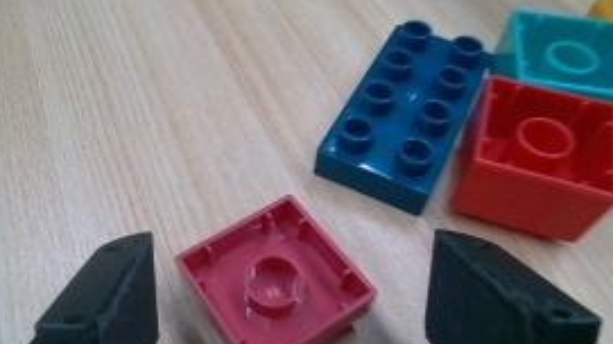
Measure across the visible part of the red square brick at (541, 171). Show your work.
True span: about 3.6 cm
Edges: (527, 232), (560, 93)
Span in the image = sqrt((560 - 527)^2 + (232 - 93)^2) = 143 px
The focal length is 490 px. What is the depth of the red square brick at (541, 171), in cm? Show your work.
Depth = focal length * true span / span in the image = 490 * 3.6 / 143 = 12.3 cm
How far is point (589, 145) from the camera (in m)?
0.121
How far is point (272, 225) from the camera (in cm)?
11.7
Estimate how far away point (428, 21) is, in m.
0.176
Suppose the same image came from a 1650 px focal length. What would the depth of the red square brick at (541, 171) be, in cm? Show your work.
Depth = focal length * true span / span in the image = 1650 * 3.6 / 143 = 41.5 cm
